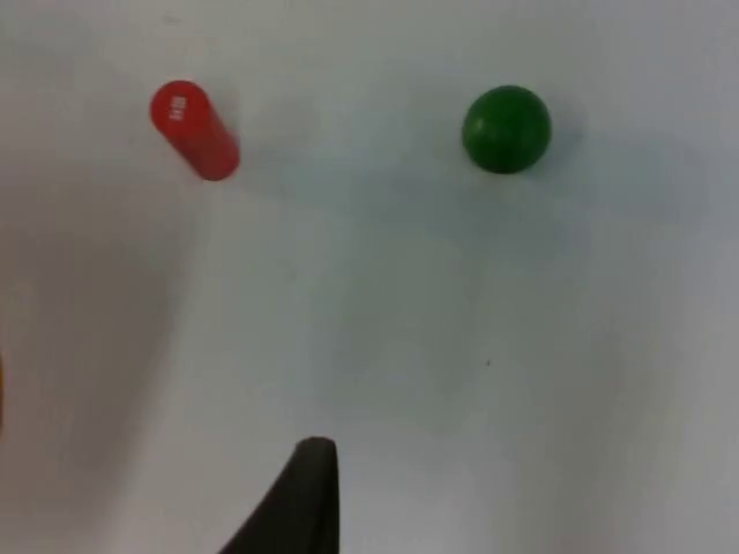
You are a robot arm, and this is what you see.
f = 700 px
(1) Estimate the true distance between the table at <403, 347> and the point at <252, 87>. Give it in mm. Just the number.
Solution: 172
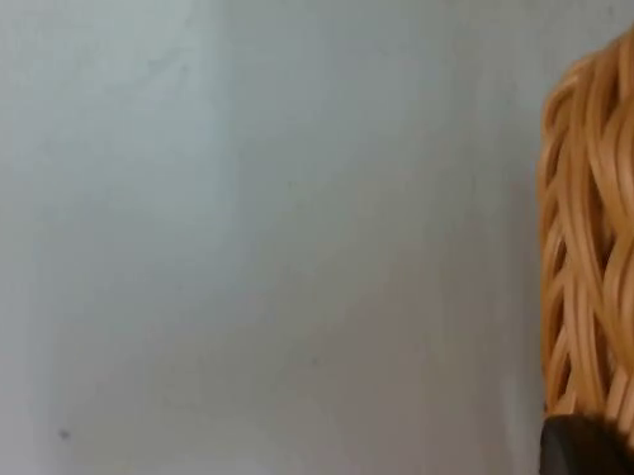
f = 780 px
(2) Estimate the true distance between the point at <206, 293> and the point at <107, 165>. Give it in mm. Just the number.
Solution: 29
